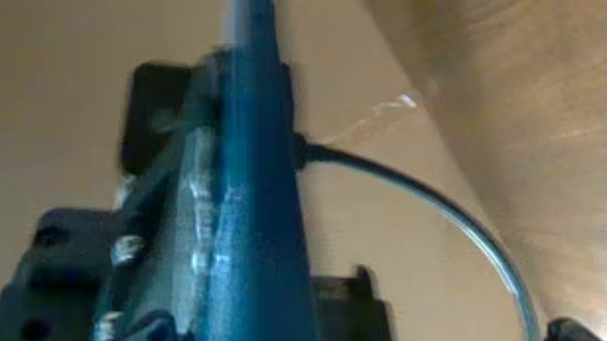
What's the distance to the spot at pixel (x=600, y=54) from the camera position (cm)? 38.6 cm
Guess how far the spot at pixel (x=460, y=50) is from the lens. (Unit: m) 0.620 m
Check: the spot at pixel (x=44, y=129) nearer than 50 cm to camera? No
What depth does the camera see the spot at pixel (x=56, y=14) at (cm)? 85.7 cm
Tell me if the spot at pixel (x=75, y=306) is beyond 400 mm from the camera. No
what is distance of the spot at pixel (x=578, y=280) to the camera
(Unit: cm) 66.1 cm
